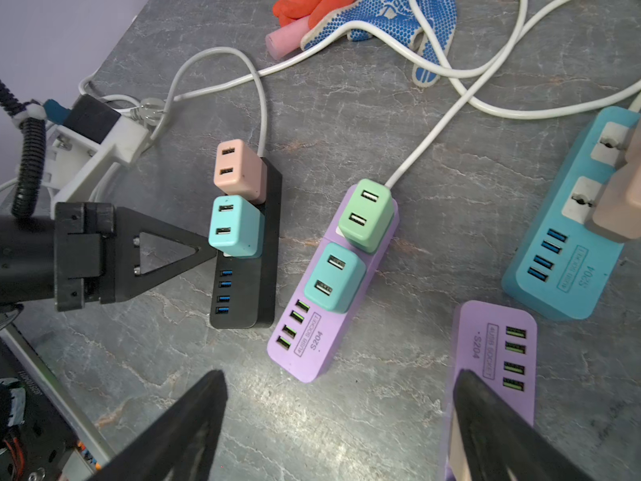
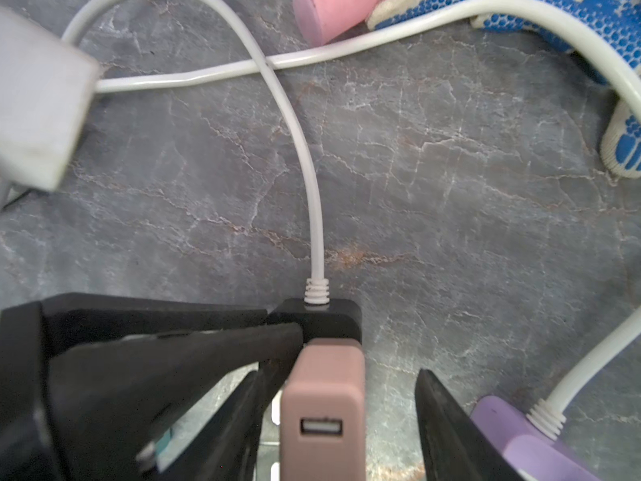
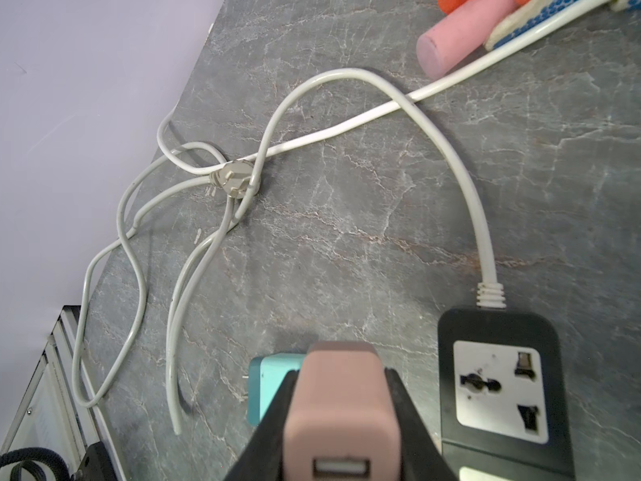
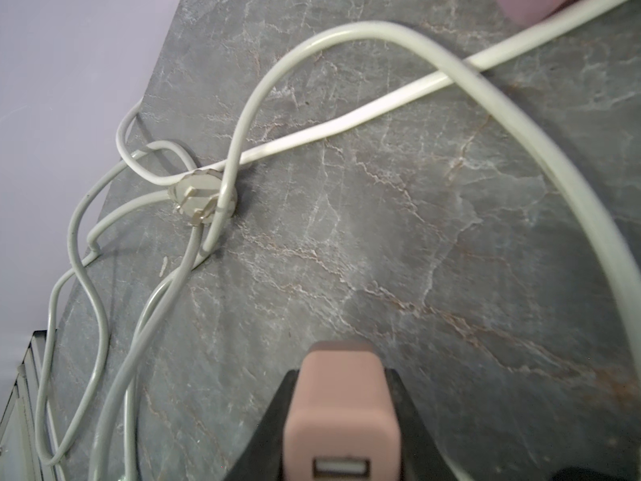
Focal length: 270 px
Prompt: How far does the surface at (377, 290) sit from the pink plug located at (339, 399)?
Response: About 2.5 in

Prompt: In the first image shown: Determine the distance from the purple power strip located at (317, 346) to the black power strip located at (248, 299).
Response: About 2.9 in

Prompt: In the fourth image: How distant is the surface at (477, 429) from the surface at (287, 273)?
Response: About 4.2 in

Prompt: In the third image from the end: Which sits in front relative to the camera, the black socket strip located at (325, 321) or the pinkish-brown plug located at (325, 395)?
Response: The pinkish-brown plug

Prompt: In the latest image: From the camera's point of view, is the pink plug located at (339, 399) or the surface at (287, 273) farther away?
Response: The surface at (287, 273)

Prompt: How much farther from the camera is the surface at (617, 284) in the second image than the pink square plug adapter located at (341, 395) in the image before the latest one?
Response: 2.7 in

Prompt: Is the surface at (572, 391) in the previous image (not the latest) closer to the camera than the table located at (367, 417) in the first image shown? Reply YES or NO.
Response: YES

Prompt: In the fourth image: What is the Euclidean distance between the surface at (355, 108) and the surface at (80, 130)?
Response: About 14.2 in

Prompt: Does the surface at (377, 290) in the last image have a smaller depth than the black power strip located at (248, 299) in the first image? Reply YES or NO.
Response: YES

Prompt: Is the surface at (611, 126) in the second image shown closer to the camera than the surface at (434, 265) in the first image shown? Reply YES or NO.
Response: YES

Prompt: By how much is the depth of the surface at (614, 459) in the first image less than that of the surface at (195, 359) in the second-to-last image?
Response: 4.1 in

